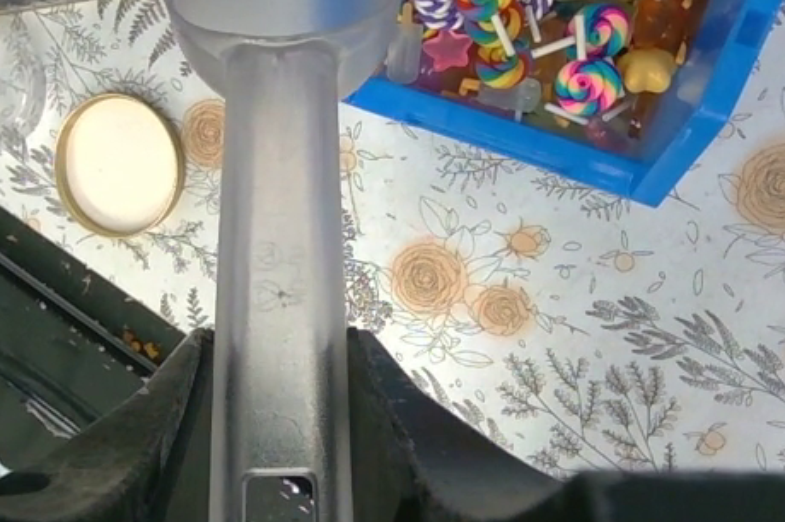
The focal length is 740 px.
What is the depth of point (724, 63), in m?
0.24
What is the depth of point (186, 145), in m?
0.43
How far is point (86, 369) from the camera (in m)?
0.48
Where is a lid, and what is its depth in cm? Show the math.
Location: (116, 156)
Edge pixels: (118, 94), (118, 236)
Span in the image = 236 − 94 = 142 px
Real span ≈ 8.5 cm
Depth = focal length × real span ÷ span in the image = 740 × 8.5 ÷ 142 = 44.3 cm
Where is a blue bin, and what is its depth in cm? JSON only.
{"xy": [639, 176], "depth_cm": 30.1}
